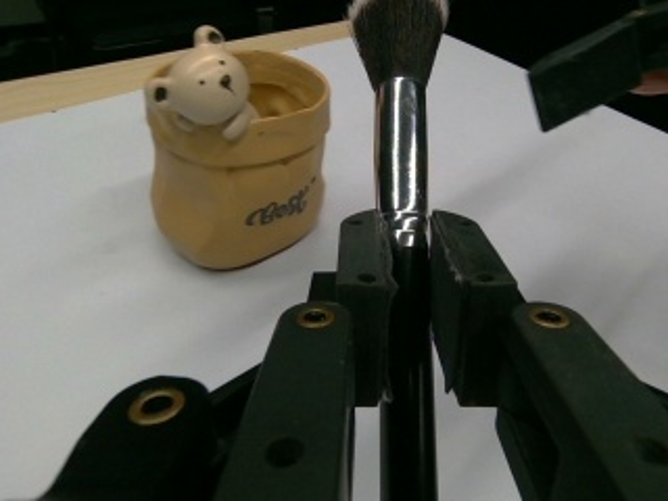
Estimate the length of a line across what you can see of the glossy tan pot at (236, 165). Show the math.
True size ~ 7.0 cm
Opposite edges: (155, 148), (324, 148)
Apparent size = 324 - 155 = 169 px
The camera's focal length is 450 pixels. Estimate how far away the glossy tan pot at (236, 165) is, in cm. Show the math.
Depth = focal length * true size / apparent size = 450 * 7.0 / 169 = 18.6 cm
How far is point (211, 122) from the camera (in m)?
0.158
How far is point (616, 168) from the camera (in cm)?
35.3
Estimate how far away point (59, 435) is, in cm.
15.2
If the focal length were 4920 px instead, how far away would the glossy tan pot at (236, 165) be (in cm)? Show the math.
Depth = focal length * true size / apparent size = 4920 * 7.0 / 169 = 203.8 cm
